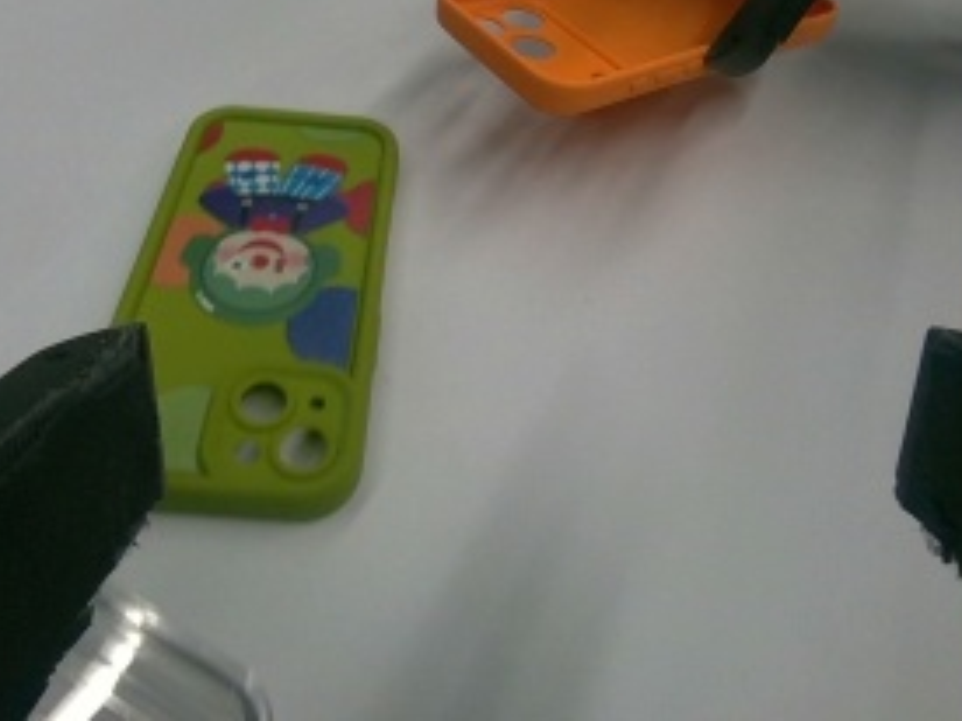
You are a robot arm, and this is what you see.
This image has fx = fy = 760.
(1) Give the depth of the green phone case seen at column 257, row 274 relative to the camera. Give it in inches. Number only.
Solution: 9.2
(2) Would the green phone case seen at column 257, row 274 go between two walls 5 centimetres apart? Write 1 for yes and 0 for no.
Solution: 0
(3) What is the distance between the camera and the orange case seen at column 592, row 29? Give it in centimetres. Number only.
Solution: 28.3
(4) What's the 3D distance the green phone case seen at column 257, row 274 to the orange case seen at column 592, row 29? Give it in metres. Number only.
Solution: 0.154
